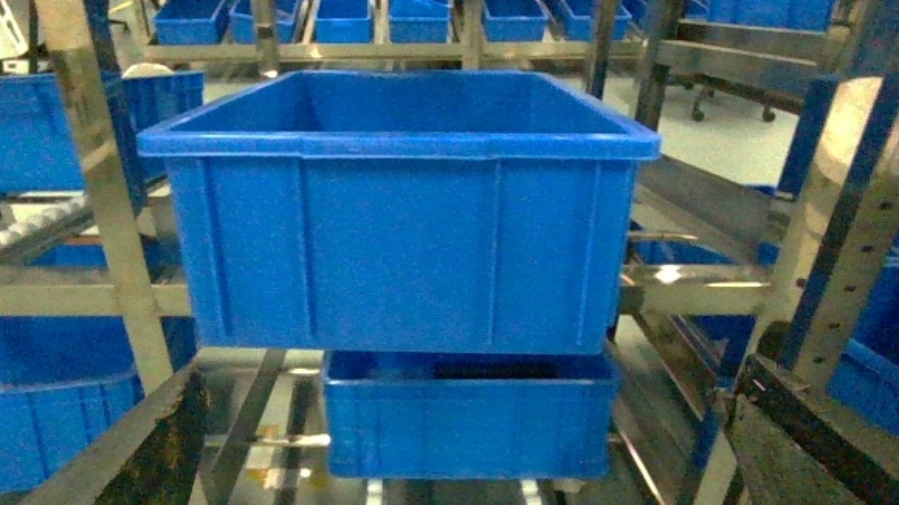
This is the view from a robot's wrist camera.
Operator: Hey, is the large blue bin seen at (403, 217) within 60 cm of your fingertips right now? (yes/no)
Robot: yes
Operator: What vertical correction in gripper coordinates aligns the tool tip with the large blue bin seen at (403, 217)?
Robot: down by 13.3 cm
